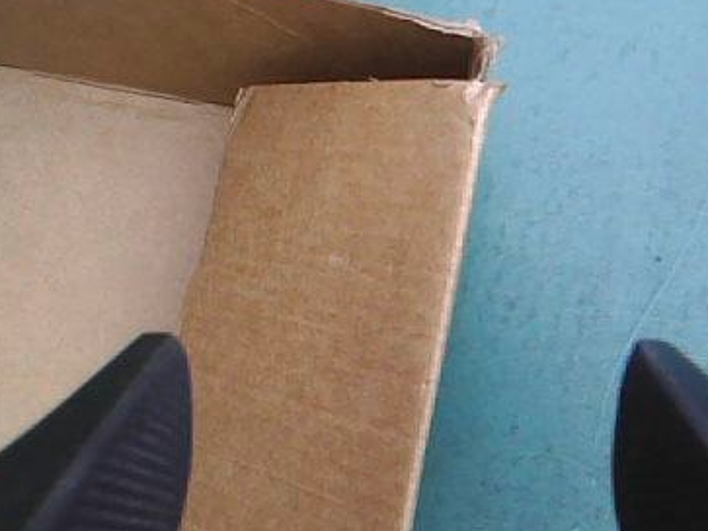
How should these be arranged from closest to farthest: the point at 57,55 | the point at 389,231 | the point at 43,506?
the point at 43,506, the point at 389,231, the point at 57,55

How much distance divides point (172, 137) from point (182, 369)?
9.21 inches

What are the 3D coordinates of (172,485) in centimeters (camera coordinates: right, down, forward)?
(-2.1, 2.5, 11.8)

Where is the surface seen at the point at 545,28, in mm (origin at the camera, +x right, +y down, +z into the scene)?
(68, -84, 332)

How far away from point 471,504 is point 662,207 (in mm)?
118

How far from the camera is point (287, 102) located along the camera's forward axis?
28.0cm

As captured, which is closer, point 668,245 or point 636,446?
point 636,446

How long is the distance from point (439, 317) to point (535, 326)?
125 millimetres

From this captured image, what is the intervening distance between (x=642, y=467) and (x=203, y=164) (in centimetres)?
24.9

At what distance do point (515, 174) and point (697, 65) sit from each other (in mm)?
74

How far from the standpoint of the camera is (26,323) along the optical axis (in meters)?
0.341

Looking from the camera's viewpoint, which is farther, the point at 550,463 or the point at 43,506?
the point at 550,463

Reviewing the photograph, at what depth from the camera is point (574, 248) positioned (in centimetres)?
32.8

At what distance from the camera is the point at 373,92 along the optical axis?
0.809ft

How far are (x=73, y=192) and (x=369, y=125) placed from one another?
14.3 cm

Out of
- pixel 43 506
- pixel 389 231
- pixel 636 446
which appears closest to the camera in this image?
pixel 43 506

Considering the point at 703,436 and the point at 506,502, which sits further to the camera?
the point at 506,502

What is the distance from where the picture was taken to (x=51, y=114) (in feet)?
1.133

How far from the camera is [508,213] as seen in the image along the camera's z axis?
1.084ft

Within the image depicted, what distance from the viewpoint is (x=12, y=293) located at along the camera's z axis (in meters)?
0.342

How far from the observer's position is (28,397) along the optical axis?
0.340 meters

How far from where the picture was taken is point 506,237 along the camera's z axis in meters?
0.330

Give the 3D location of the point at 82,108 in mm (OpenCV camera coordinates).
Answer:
(-97, -56, 344)
